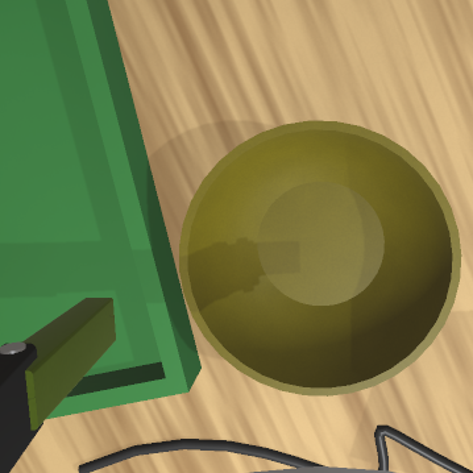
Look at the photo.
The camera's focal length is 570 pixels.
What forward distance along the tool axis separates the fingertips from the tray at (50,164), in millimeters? 81 mm
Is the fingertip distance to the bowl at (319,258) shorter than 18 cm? Yes
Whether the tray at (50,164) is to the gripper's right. No
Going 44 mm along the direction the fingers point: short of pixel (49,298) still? Yes
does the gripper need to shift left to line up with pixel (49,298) Yes
